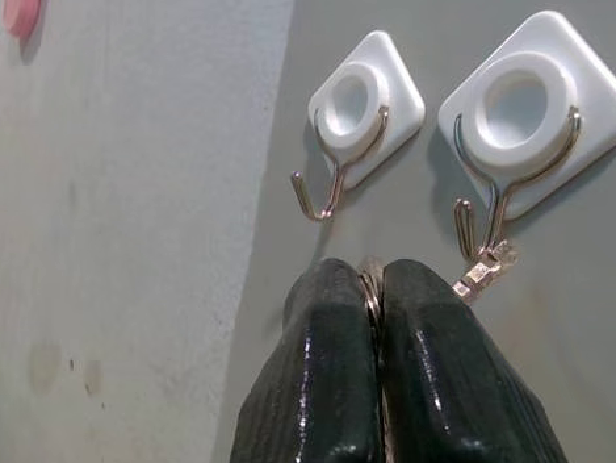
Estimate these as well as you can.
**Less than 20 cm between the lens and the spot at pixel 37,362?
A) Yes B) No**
B)

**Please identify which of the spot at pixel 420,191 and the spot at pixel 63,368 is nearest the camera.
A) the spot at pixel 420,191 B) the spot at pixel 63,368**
A)

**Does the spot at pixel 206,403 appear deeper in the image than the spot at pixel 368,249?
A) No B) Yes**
B)

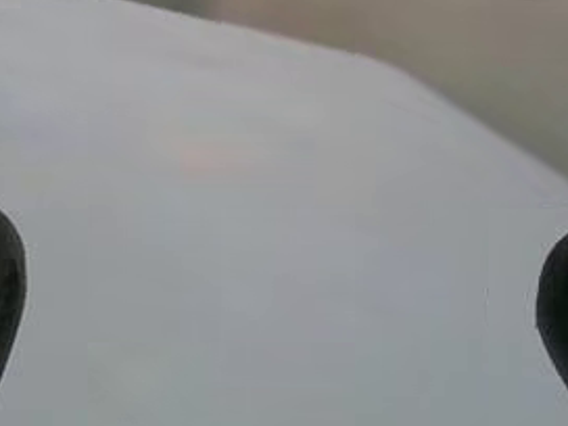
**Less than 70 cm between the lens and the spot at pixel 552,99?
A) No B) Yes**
A)

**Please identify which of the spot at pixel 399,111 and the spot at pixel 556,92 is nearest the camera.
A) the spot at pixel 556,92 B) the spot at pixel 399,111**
B)

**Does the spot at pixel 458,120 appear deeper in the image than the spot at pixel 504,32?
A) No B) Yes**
A)

